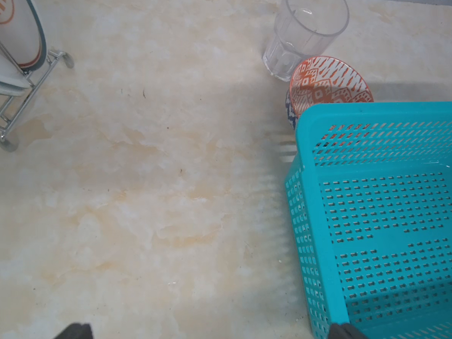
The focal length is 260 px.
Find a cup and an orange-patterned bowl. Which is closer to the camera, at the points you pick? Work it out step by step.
Cup: pixel (306, 42), depth ≈ 30.3 cm
Orange-patterned bowl: pixel (324, 81), depth ≈ 33.8 cm
Comparison: 30.3 < 33.8
Answer: cup
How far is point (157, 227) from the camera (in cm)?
28.8
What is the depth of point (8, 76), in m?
0.19
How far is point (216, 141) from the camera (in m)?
0.33
